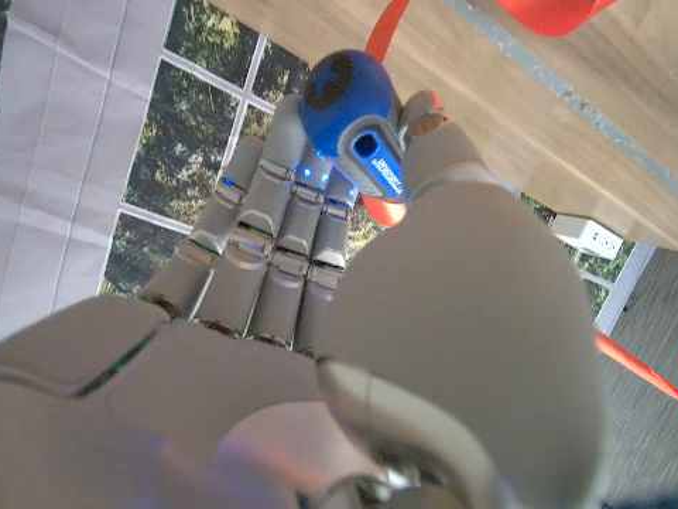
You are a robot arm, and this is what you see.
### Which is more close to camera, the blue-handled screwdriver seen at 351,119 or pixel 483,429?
Pixel 483,429.

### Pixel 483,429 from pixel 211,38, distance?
Approx. 52.2 cm.

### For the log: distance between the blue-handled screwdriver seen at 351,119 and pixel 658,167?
Approx. 48.6 cm.

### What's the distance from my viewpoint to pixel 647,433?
Approx. 154.9 cm.

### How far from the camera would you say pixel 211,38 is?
Approx. 42.8 cm.

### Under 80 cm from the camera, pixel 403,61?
Yes.

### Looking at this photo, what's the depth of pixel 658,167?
Approx. 40.8 cm.

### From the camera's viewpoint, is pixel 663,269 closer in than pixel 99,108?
No.

